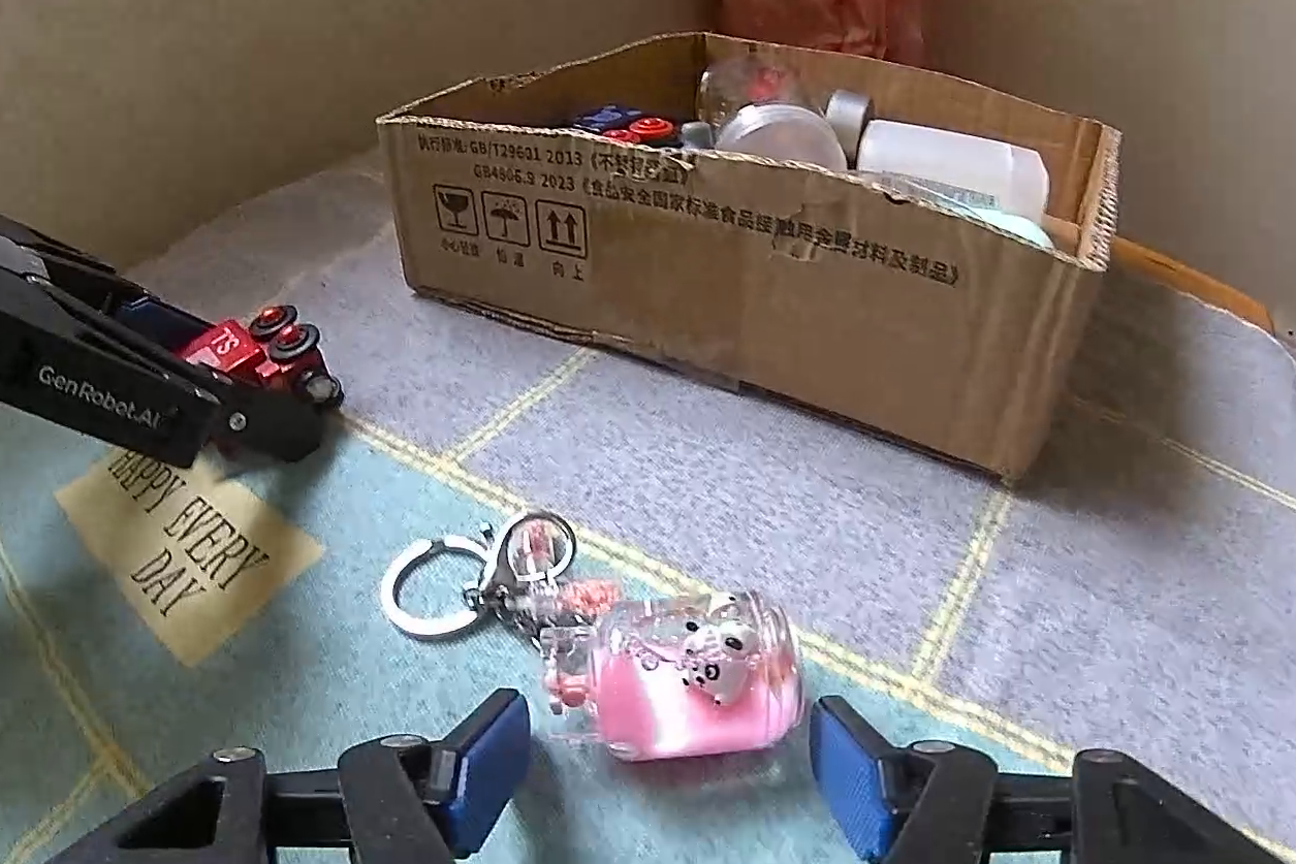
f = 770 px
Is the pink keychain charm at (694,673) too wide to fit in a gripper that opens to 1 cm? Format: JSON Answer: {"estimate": true}
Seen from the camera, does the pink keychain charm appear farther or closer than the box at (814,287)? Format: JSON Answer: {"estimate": "closer"}
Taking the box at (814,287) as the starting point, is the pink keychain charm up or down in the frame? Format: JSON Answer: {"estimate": "down"}
